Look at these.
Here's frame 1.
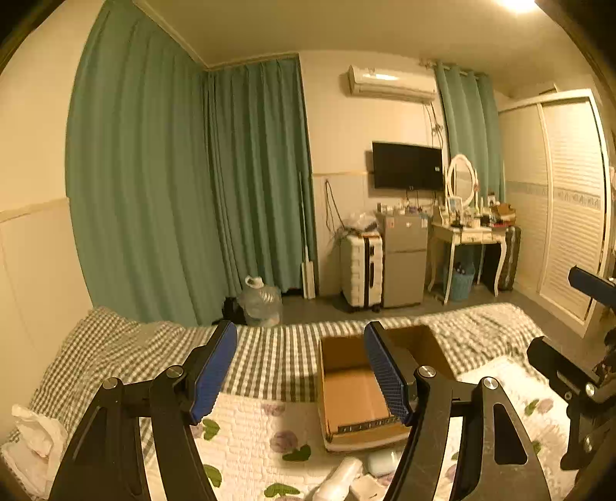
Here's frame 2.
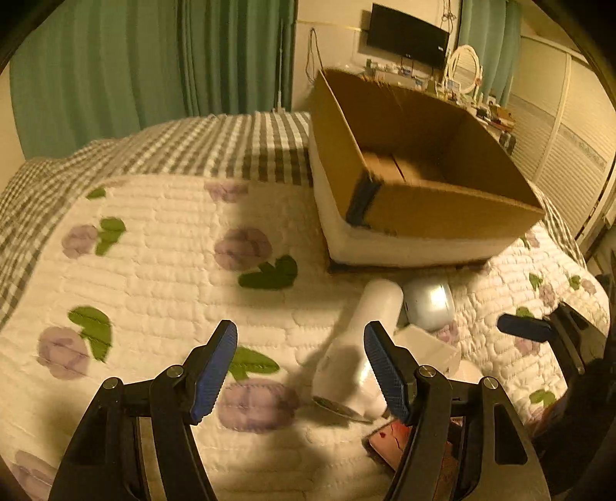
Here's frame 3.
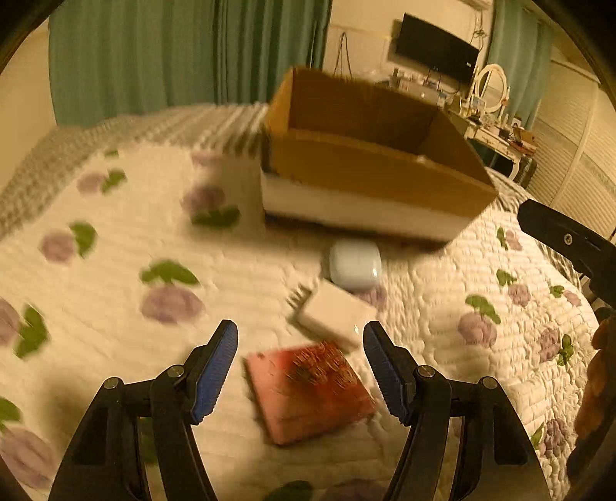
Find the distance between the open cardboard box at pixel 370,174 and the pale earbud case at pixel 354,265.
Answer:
79mm.
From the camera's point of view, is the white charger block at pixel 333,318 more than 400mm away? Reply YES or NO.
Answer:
NO.
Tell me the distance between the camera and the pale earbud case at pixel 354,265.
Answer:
200mm.
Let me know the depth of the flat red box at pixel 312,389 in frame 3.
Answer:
130mm.
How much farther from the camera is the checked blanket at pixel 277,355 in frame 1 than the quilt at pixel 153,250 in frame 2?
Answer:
344mm.
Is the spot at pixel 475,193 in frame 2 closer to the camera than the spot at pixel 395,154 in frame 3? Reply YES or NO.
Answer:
YES.
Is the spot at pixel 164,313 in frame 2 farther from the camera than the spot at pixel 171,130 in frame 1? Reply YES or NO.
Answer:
NO.
